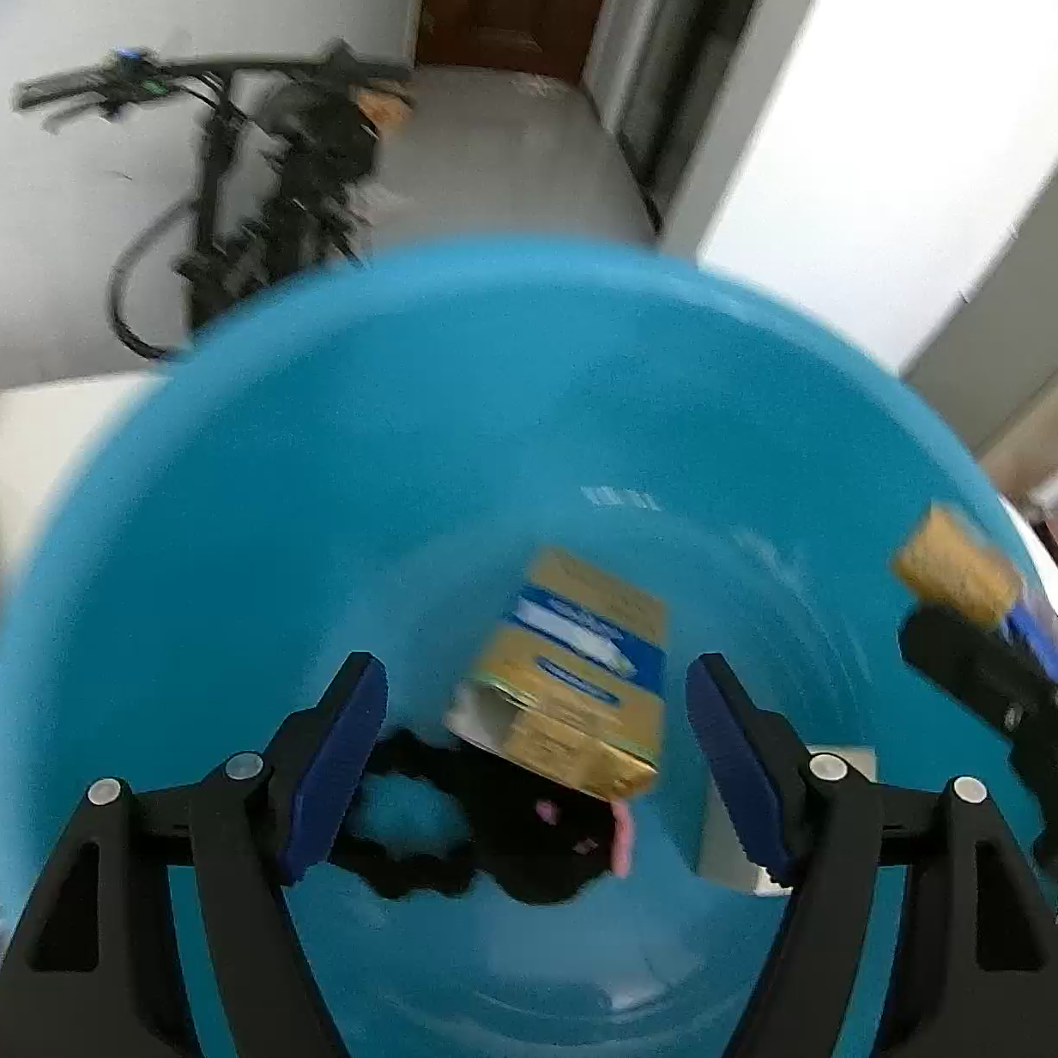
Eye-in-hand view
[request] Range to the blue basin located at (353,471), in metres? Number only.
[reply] 0.157
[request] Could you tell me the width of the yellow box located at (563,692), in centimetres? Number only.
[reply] 5.3
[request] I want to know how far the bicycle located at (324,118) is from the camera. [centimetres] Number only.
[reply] 68.9
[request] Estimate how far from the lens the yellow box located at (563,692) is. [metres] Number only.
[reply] 0.133
